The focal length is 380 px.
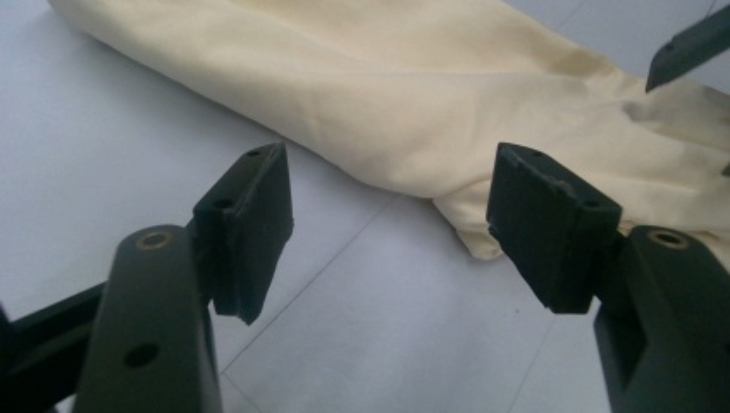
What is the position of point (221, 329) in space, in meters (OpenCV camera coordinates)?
(-0.054, 0.046, 0.139)

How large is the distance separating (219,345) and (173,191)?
2.70 inches

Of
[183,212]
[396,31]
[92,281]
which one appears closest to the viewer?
[92,281]

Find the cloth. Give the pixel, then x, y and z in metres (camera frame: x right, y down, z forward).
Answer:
[414, 95], at (0.022, -0.050, 0.169)

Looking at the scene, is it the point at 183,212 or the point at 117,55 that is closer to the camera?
the point at 183,212

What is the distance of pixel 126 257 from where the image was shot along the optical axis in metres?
0.071

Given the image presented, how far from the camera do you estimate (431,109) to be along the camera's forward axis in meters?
0.169

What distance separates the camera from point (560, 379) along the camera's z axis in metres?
0.159

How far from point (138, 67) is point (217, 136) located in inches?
2.27

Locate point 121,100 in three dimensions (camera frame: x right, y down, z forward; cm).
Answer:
(-11.5, -5.0, 17.6)

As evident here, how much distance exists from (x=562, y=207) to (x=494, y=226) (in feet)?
0.101

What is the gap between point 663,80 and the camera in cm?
17.7

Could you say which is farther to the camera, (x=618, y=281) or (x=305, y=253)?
(x=305, y=253)

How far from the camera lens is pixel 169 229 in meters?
0.079

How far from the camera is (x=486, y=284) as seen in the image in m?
0.173

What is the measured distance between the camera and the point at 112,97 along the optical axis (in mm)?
175

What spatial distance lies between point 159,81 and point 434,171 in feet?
0.470

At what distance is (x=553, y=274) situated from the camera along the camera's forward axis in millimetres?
86
